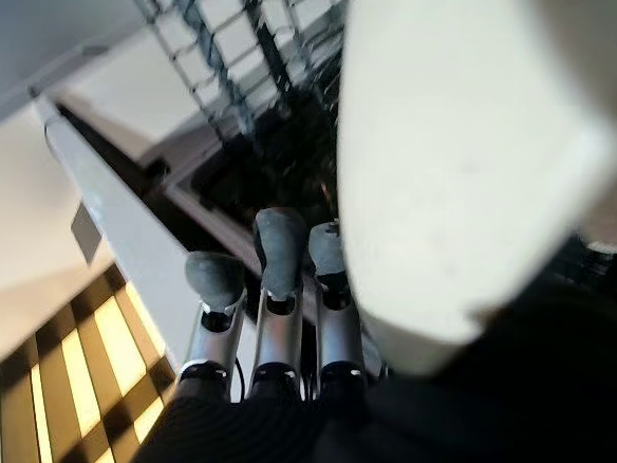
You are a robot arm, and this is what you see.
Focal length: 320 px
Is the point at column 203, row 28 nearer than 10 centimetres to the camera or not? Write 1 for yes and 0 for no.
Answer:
0
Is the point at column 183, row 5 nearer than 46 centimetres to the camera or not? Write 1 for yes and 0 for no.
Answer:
1
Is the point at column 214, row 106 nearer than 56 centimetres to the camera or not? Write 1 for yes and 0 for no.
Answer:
1
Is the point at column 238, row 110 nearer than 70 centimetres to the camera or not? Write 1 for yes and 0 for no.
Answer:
1
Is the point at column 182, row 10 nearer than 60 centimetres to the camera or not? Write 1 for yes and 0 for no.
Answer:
1
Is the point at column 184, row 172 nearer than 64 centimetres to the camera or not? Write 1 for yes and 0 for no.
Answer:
1
